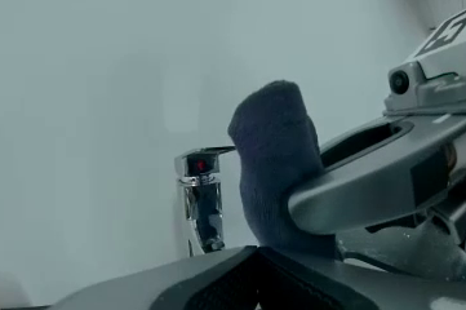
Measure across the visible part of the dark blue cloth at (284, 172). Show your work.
Physical size: about 4.1 cm
Edge pixels: (240, 181), (321, 165)
Apparent size = sqrt((321 - 240)^2 + (181 - 165)^2) = 83 px
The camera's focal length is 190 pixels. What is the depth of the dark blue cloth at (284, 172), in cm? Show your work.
Depth = focal length * physical size / apparent size = 190 * 4.1 / 83 = 9.4 cm
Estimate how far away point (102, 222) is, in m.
0.192
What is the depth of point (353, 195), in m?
0.078
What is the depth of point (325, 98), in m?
0.436
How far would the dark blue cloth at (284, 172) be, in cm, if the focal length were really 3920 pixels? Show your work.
Depth = focal length * physical size / apparent size = 3920 * 4.1 / 83 = 193.6 cm
